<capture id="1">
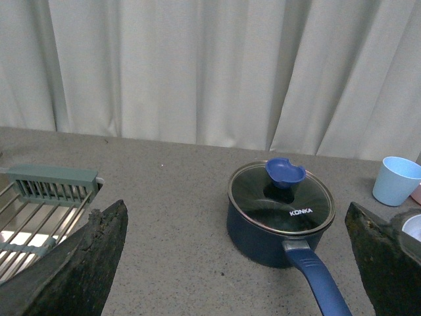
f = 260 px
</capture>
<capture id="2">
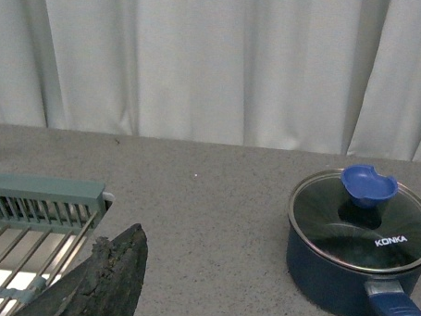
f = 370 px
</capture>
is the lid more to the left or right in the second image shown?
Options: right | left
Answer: right
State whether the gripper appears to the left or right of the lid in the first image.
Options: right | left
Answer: left
